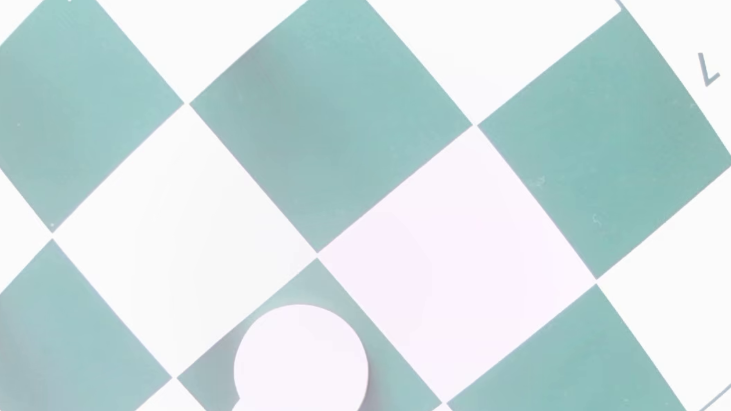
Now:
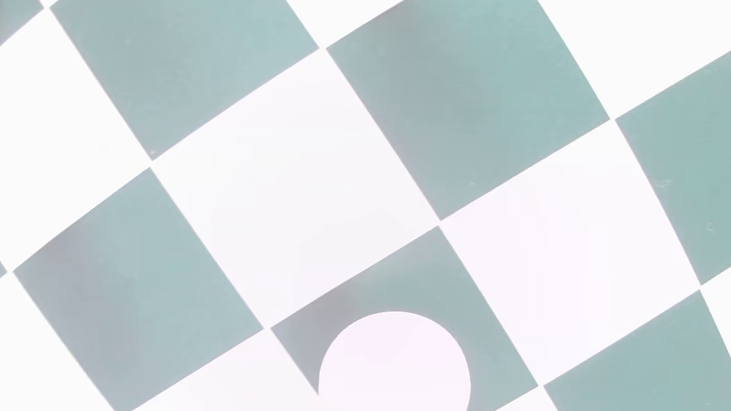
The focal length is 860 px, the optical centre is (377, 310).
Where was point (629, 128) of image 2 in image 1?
[494, 130]
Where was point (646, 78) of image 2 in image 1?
[503, 79]
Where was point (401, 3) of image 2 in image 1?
[250, 50]
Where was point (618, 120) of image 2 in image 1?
[480, 125]
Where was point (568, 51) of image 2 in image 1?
[418, 67]
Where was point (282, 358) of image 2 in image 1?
[192, 406]
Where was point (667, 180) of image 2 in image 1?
[542, 178]
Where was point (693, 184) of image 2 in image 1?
[571, 177]
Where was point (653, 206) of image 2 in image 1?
[531, 206]
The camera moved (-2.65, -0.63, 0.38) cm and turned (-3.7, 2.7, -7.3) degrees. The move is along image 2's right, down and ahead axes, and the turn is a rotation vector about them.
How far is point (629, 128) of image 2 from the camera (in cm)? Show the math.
Match in image 1: (494, 130)
Lens distortion: too large to triangulate
Depth by eye ≈ 14.2 cm
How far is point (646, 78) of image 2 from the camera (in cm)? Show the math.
Match in image 1: (503, 79)
Lens distortion: too large to triangulate
Depth by eye ≈ 13.9 cm
